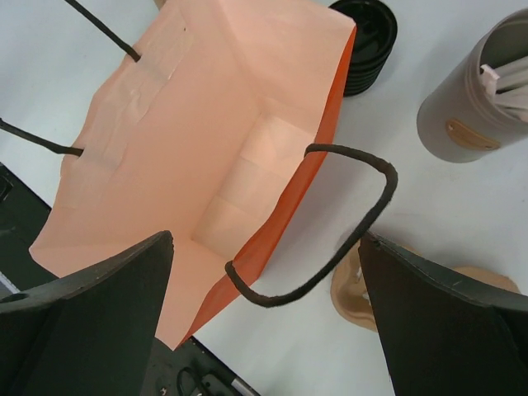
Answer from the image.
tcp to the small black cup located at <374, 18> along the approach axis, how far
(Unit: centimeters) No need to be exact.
31
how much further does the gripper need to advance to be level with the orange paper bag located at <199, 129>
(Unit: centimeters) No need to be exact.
18
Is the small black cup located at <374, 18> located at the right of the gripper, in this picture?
yes
